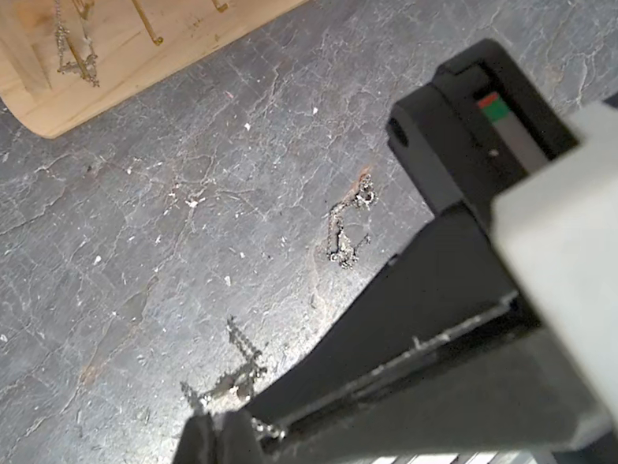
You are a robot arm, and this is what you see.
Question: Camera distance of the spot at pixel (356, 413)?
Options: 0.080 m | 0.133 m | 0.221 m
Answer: 0.133 m

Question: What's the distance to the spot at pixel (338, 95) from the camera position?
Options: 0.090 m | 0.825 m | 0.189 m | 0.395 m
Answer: 0.395 m

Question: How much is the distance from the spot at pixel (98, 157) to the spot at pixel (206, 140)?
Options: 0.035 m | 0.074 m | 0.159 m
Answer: 0.074 m

